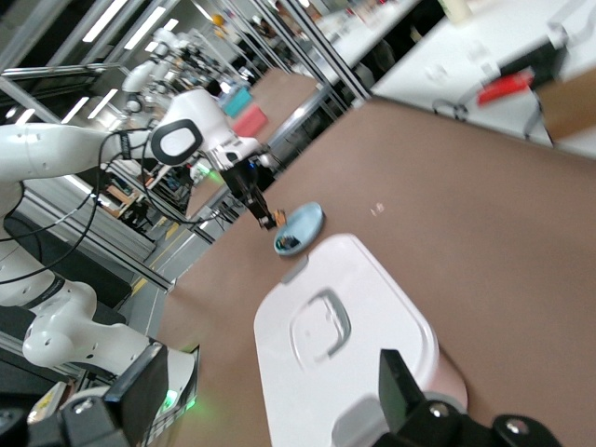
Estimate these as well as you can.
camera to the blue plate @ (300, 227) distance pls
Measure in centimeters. It's roughly 103.9 centimeters from the lens.
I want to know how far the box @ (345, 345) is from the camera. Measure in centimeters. About 43.4 centimeters.
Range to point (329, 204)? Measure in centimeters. Estimated at 104.4 centimeters.
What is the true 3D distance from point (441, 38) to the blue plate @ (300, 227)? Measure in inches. Looks like 33.2 inches.
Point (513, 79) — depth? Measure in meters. Maybe 0.712 meters.
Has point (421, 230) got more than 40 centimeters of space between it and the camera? Yes
